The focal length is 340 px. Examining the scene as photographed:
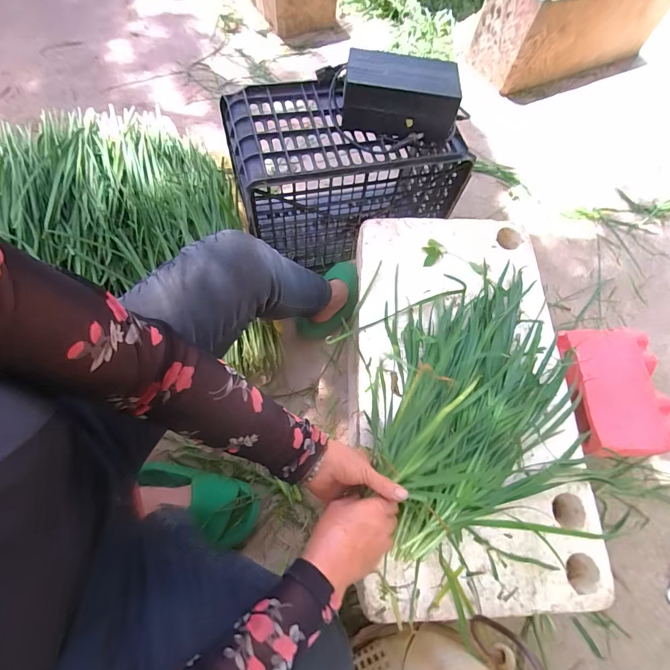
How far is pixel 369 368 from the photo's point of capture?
583mm

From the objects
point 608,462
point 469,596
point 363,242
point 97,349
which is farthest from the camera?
point 608,462

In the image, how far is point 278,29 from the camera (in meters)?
1.273

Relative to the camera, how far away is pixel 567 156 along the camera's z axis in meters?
1.390

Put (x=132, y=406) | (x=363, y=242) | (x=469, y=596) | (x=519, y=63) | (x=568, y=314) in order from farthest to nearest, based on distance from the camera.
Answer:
(x=519, y=63) → (x=568, y=314) → (x=363, y=242) → (x=469, y=596) → (x=132, y=406)

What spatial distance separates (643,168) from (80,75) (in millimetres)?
2142

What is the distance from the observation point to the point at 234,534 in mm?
634

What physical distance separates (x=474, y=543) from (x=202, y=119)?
131.5 centimetres

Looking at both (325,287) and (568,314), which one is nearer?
(325,287)

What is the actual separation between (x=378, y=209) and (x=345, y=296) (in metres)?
0.206

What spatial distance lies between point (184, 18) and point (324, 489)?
5.321 ft

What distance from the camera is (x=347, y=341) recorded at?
83.0 cm

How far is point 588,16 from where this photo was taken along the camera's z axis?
1152mm

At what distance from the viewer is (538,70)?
127.1 cm

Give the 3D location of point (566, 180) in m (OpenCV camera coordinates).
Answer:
(0.944, -0.628, 1.406)

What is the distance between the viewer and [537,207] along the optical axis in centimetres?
108.5

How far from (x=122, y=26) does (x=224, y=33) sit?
1.117 ft

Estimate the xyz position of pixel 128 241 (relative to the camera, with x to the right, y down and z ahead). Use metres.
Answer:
(-0.450, -0.204, 0.751)

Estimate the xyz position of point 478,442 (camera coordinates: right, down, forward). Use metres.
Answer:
(0.209, 0.157, 0.502)

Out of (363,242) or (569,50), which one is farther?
(569,50)

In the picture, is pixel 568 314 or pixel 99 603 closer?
pixel 99 603

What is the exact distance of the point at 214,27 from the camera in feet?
4.103

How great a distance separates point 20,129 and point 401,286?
0.850 m
